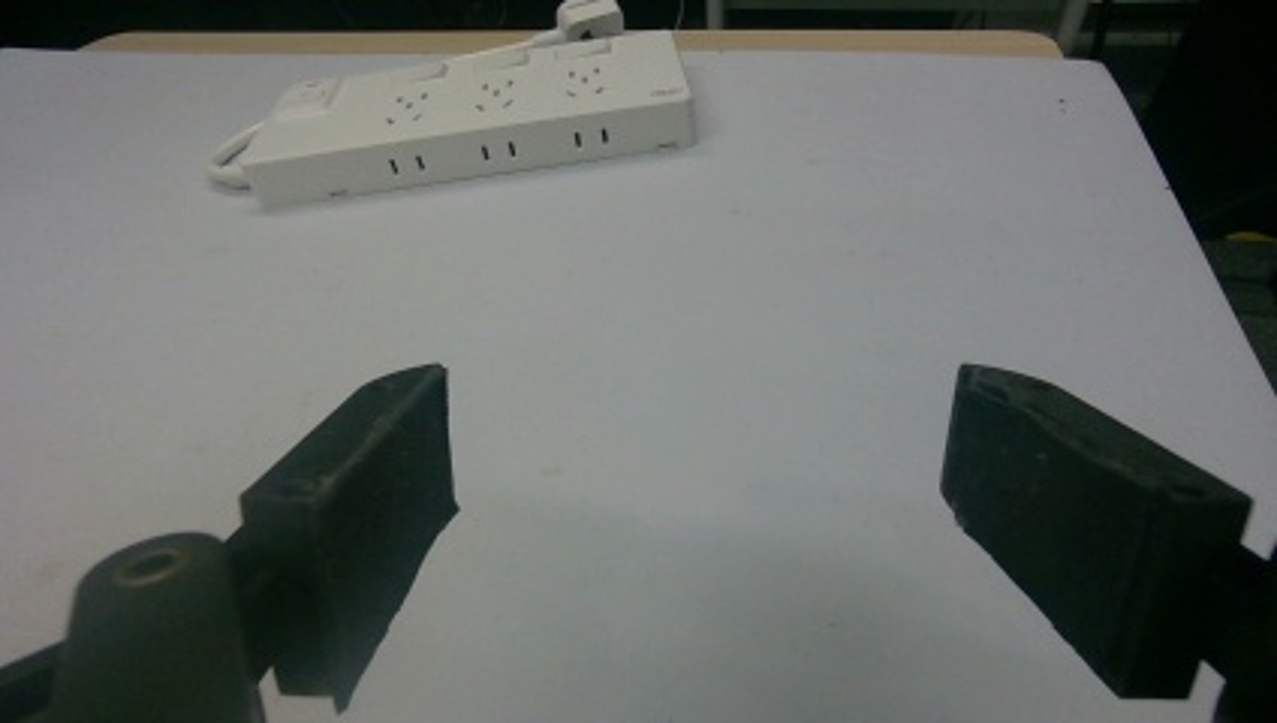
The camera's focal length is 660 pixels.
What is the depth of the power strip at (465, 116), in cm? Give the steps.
Actual size ≈ 21.3 cm
Opposite edges: (246, 148), (687, 84)
Size in the image = √((687 − 246)² + (148 − 84)²) = 446 px
Depth = focal length × actual size / size in the image = 660 × 21.3 / 446 = 31.5 cm
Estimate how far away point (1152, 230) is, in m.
0.240
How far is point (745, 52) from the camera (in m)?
0.386
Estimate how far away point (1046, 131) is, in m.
0.293
